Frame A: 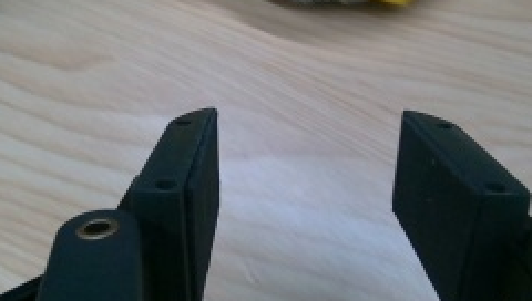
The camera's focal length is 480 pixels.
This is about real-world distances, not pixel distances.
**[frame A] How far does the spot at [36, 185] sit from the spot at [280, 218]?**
About 8.4 cm, straight-line.

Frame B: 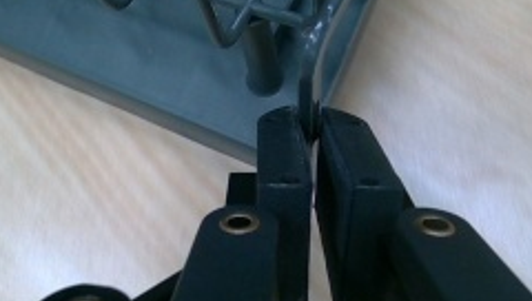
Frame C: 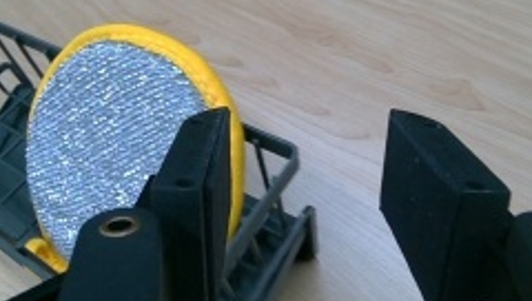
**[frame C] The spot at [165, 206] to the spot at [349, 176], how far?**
They're about 23.0 cm apart.

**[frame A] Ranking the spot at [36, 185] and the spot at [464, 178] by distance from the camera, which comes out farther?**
The spot at [36, 185] is deeper.

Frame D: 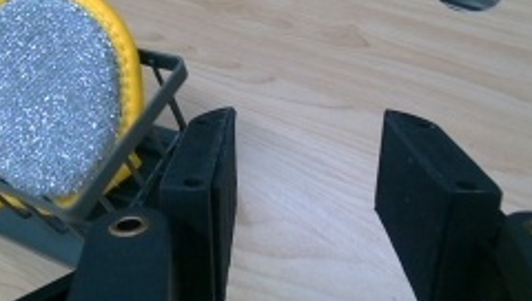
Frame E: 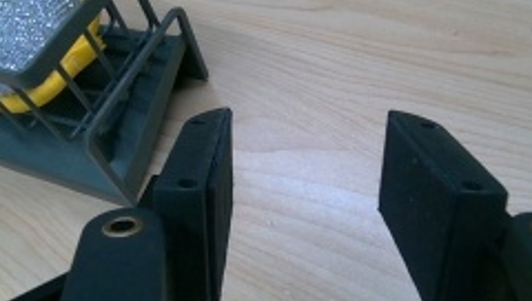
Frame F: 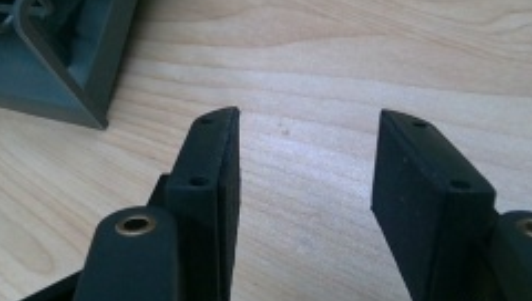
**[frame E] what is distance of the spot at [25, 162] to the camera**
26.8 cm.

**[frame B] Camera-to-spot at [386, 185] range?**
Around 7.5 cm.

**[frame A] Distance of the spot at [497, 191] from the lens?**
About 7.4 cm from the camera.

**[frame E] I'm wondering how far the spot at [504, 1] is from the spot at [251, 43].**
15.7 cm

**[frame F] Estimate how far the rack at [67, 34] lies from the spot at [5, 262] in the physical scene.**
About 8.8 cm apart.

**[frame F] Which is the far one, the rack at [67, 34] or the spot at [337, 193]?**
That's the rack at [67, 34].

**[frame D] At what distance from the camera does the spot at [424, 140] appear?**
The depth is 9.3 cm.

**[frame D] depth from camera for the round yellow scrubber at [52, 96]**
It's 22.9 cm away.

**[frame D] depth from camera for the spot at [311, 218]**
Maybe 28.3 cm.

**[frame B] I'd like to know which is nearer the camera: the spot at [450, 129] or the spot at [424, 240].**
the spot at [424, 240]

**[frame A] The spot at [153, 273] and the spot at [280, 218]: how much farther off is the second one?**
About 7.6 cm further away.

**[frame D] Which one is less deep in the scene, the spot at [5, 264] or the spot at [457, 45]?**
That would be the spot at [5, 264].

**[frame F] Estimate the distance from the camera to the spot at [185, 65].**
Roughly 19.9 cm from the viewpoint.

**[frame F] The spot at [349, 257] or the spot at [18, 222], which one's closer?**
The spot at [349, 257] is nearer.

